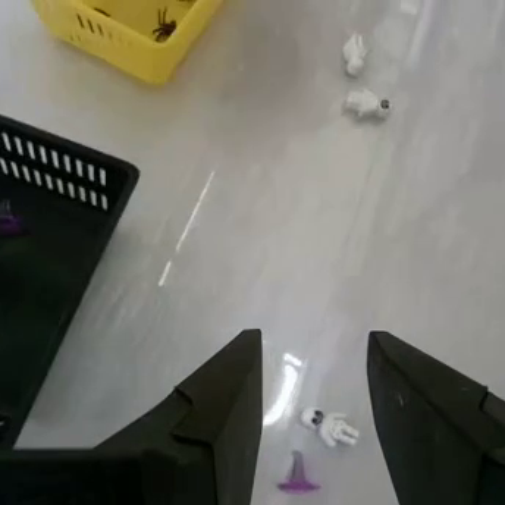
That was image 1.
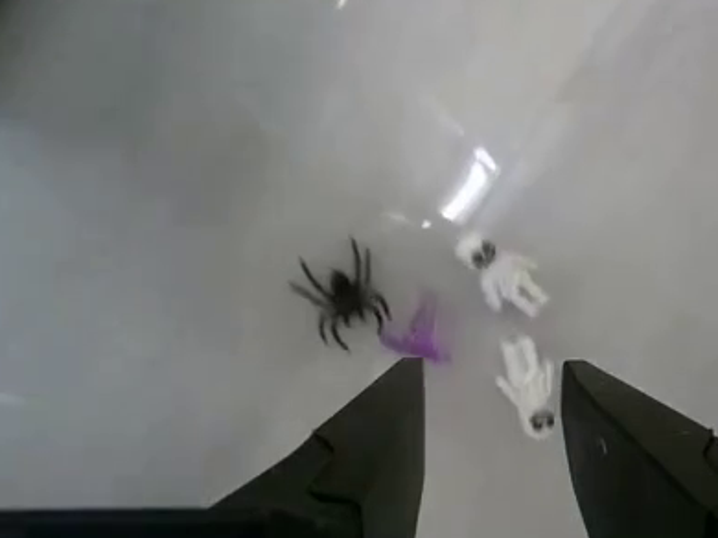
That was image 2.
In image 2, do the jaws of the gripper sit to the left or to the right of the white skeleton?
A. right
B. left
B. left
